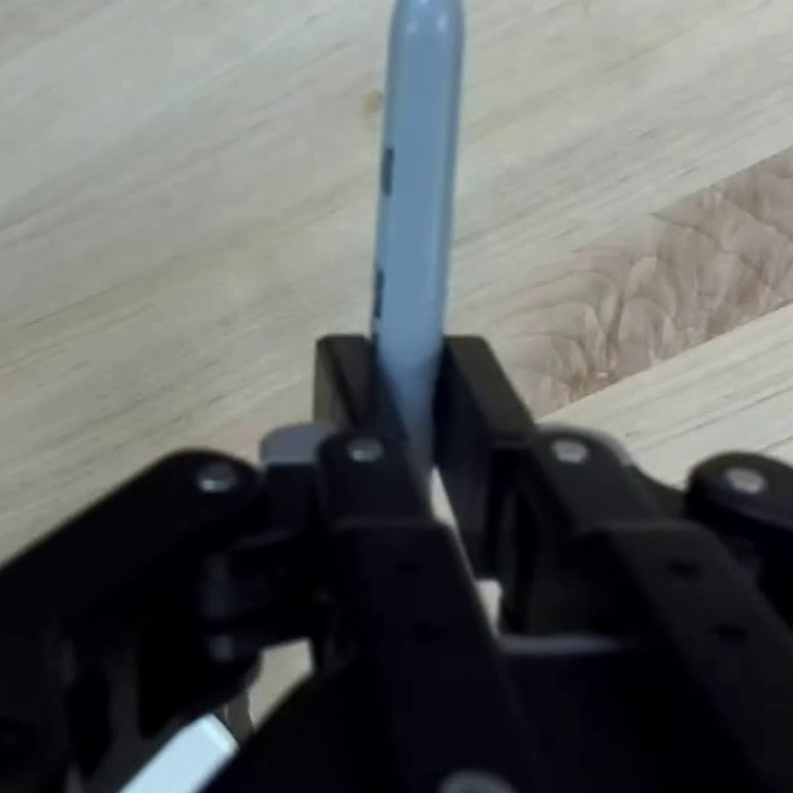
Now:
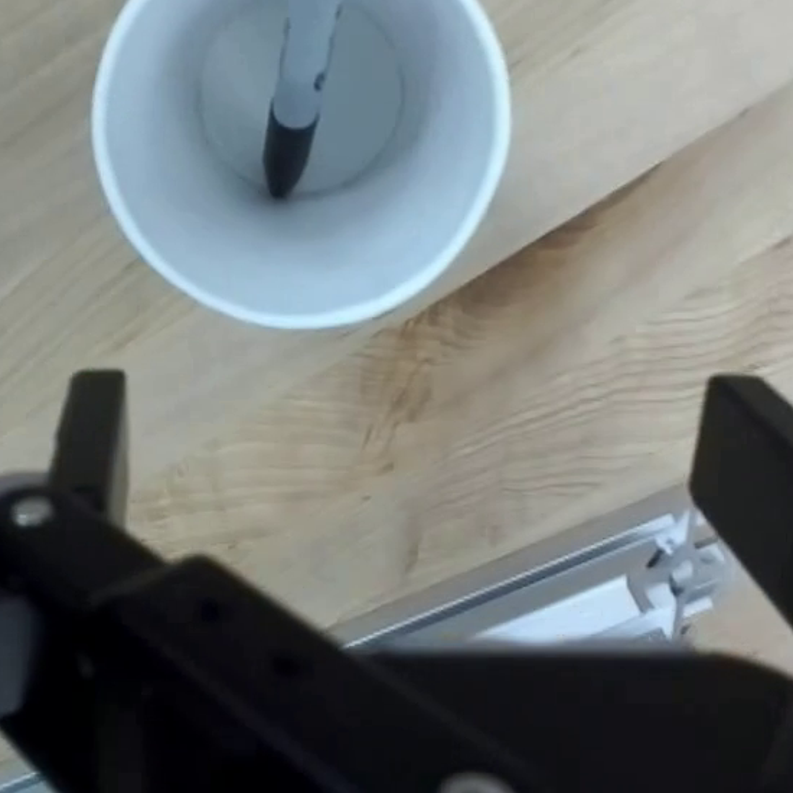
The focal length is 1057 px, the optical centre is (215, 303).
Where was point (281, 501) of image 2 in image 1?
out of view
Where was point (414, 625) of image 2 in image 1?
out of view
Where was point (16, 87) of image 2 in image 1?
out of view
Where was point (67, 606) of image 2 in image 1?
on the gripper
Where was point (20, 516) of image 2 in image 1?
on the gripper
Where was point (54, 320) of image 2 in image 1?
out of view
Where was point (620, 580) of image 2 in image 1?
out of view
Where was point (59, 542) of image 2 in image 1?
on the gripper
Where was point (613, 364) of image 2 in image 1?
out of view
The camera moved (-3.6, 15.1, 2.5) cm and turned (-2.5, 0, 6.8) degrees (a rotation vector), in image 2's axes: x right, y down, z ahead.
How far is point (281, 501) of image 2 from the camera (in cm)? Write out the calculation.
Same point in image 1: out of view, so can't triangulate
Estimated depth ≈ 36.2 cm
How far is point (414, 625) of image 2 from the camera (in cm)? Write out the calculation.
Same point in image 1: out of view, so can't triangulate
Estimated depth ≈ 36.5 cm
